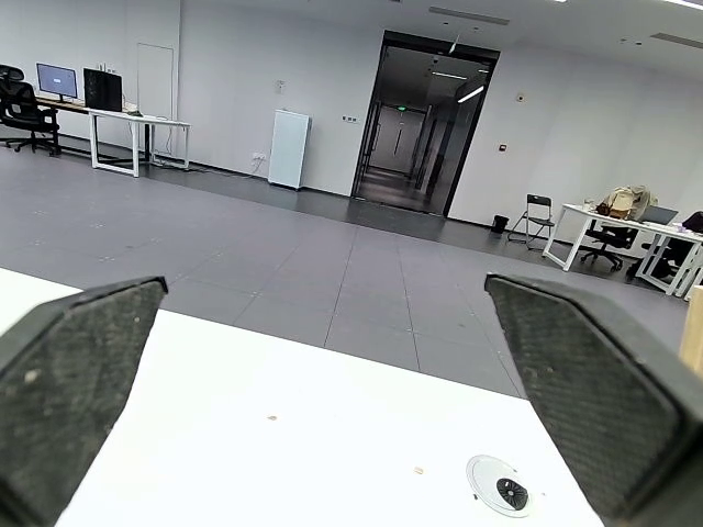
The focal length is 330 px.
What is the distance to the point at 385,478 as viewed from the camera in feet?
0.976

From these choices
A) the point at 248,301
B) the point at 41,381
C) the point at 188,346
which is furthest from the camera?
the point at 248,301

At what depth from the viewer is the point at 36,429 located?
0.201 feet

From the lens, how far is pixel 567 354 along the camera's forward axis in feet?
0.230

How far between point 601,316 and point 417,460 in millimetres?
309

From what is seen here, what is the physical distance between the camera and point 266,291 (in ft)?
5.819

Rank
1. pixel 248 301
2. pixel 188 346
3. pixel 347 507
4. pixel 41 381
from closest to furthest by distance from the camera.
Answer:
pixel 41 381, pixel 347 507, pixel 188 346, pixel 248 301

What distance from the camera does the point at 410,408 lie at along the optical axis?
38.5 cm

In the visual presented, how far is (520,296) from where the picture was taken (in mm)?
85

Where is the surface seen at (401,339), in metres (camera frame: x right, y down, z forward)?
(0.269, 0.312, 1.600)

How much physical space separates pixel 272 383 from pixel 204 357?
8.9 cm

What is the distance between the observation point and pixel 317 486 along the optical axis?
278mm

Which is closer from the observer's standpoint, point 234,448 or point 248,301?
point 234,448

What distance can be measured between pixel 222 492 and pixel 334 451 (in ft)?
0.331

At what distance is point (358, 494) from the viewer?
0.280 meters

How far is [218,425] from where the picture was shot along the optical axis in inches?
12.25

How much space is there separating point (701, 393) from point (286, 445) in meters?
0.311

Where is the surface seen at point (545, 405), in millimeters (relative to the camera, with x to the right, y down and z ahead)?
(47, 31, 78)

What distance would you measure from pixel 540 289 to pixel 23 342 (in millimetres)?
106

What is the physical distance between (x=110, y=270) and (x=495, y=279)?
1994mm

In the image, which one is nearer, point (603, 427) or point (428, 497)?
point (603, 427)

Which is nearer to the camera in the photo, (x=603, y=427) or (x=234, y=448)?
(x=603, y=427)

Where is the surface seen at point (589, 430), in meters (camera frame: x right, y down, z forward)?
(0.049, 0.031, 0.066)
